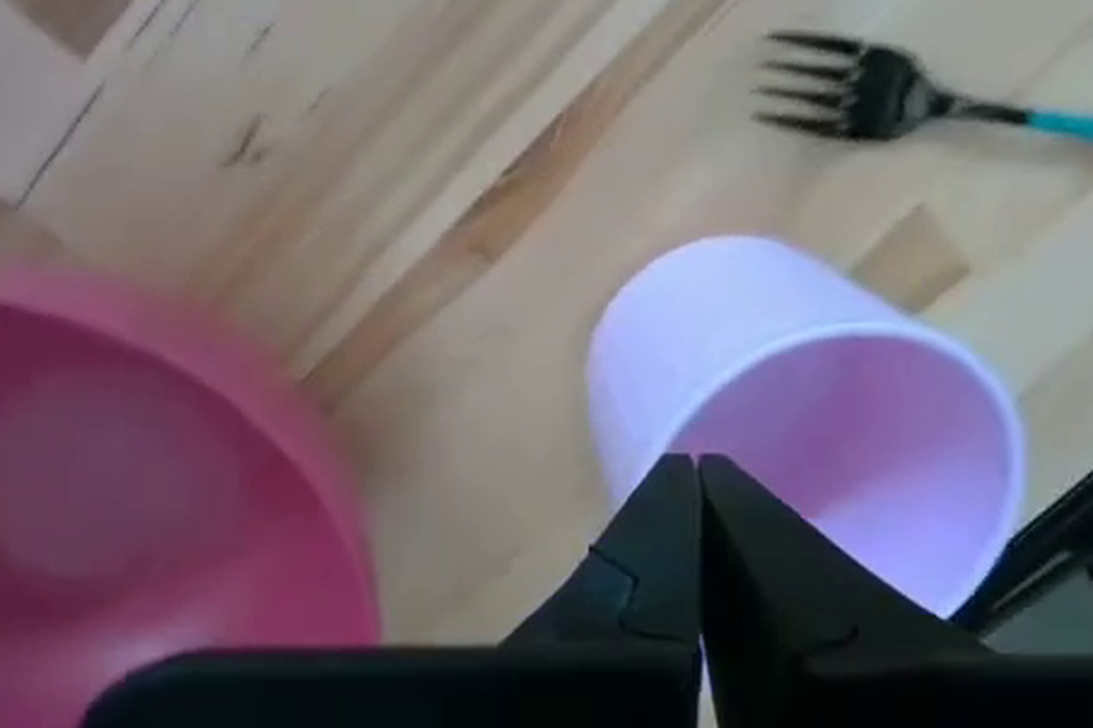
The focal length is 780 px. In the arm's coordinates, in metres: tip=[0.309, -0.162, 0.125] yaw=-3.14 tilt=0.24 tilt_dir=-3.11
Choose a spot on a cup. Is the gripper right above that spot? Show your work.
Cup: pixel (920, 471)
Spot straight below the gripper: (566, 284)
Offset right in the image ≈ 0.076 m
Offset up in the image ≈ -0.035 m
Image right, in the arm's axes = (cos(yaw), sin(yaw)) = (cos(-3.14), sin(-3.14)) = (-1.000, -0.002)
Image up, in the arm's axes = (-sin(yaw), cos(yaw)) = (0.002, -1.000)
Move = offset right * image right + offset up * image up = 0.076 * (-1.000, -0.002) + (-0.035) * (0.002, -1.000) = (-0.076, 0.035) m
New position = tip + move = (0.309, -0.162) + (-0.076, 0.035) = (0.233, -0.127) m
Length of the move = sqrt((-0.076)^2 + 0.035^2) = 0.084 m
Lined up (within 0.02 m)? 0.084 >= 0.02, so no
